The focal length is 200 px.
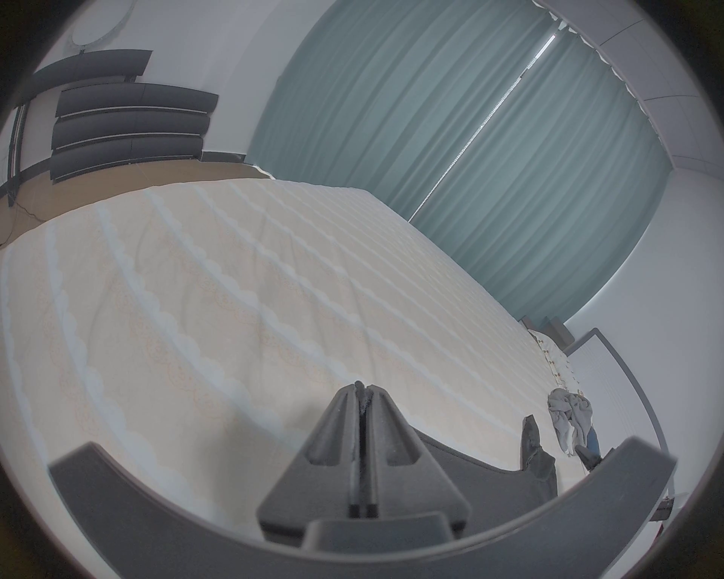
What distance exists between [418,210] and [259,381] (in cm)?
144.7

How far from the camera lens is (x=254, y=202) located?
0.317 m

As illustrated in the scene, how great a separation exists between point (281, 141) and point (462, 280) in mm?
1897

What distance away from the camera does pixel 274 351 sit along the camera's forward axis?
0.529ft

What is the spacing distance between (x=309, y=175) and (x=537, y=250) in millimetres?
1974

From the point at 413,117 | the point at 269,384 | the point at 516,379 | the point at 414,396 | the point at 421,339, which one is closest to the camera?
the point at 269,384

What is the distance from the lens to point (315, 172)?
1497 mm

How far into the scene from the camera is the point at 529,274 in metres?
1.264

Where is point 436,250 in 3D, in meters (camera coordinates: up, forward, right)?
(0.206, 0.973, 0.400)

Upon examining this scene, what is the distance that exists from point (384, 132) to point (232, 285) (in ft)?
5.128

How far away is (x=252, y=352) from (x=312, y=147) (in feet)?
5.933

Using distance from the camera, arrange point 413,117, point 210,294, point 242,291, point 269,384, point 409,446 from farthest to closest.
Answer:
point 413,117
point 242,291
point 210,294
point 269,384
point 409,446

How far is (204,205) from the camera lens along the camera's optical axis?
0.232m

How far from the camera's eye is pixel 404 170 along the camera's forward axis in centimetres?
125.9

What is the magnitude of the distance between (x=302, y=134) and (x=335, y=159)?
427 mm

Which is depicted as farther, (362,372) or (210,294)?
(362,372)

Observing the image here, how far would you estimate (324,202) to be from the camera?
0.516 metres

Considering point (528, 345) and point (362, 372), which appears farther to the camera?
point (528, 345)

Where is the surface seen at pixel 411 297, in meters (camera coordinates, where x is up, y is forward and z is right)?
(-0.016, 0.392, 0.105)

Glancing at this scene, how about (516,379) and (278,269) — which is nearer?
(278,269)

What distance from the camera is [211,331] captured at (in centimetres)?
14.0

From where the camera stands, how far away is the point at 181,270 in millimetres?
155

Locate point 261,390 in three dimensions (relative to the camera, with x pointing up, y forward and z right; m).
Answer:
(-0.078, 0.132, -0.076)
